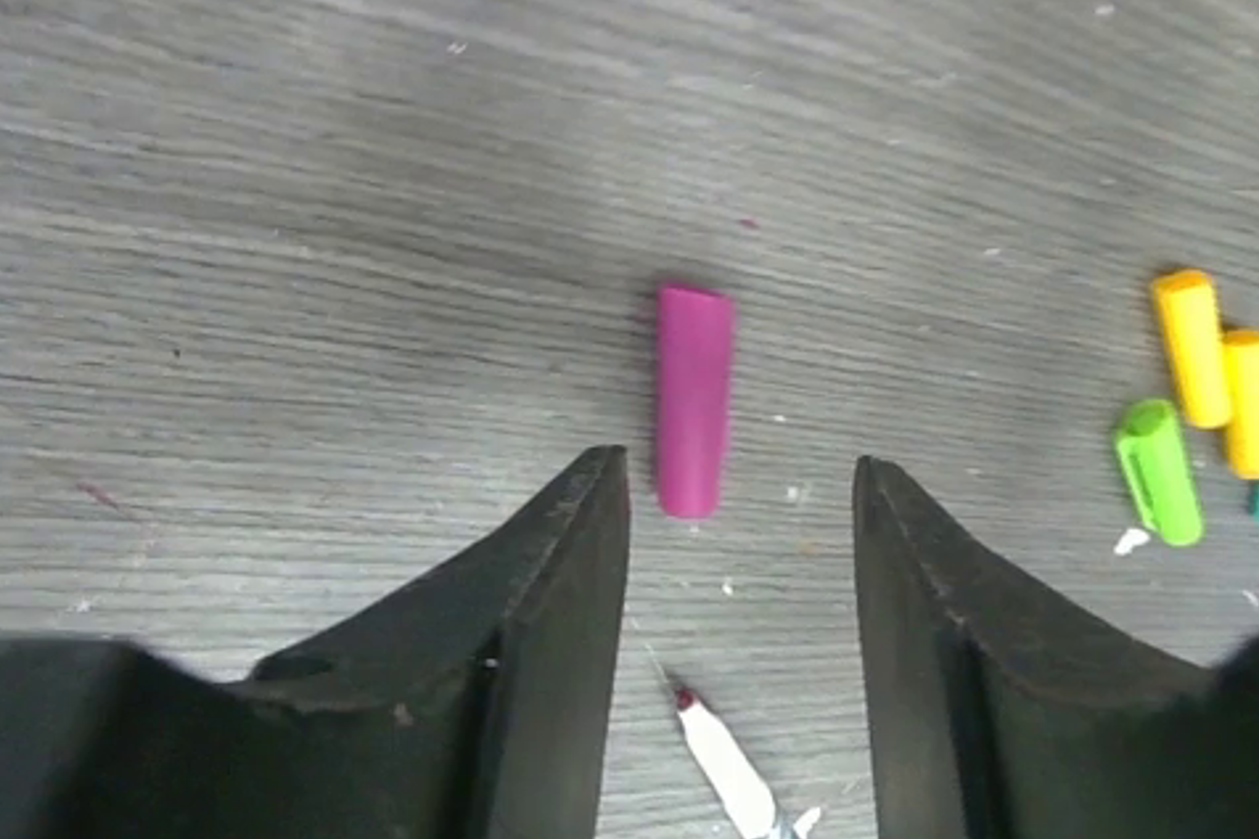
<question>I need to know which is nearer the camera, the magenta cap at [694, 318] or the white pen at [747, 800].</question>
<answer>The magenta cap.</answer>
<question>What is the depth value of the green cap at [1149, 438]?</question>
<answer>Approx. 23.8 centimeters.</answer>
<question>Ignore everything else; how wide is the green cap at [1149, 438]?</question>
<answer>Approx. 1.4 centimeters.</answer>
<question>I need the width of the magenta cap at [694, 318].</question>
<answer>Approx. 1.2 centimeters.</answer>
